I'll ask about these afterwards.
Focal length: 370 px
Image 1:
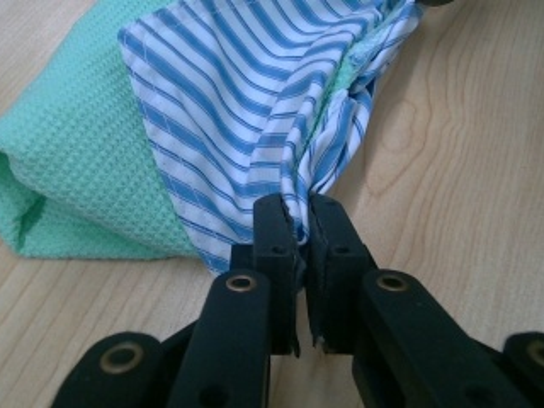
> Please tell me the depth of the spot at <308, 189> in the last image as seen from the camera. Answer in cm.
Approximately 10.0cm.
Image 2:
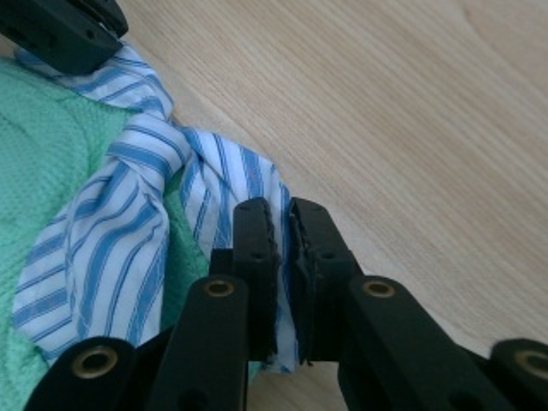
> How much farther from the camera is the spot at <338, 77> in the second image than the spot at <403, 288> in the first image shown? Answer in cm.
7.2cm.
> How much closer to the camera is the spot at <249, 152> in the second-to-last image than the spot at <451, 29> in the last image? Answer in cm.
2.9cm.
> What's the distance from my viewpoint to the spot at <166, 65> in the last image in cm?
Approximately 14.4cm.
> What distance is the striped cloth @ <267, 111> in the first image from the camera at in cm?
Approximately 12.8cm.
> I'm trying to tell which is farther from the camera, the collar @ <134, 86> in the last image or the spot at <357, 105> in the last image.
The spot at <357, 105> in the last image.
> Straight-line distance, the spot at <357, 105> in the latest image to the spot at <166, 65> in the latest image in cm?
Approximately 7.5cm.
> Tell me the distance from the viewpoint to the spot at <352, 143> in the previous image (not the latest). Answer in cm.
Approximately 11.1cm.
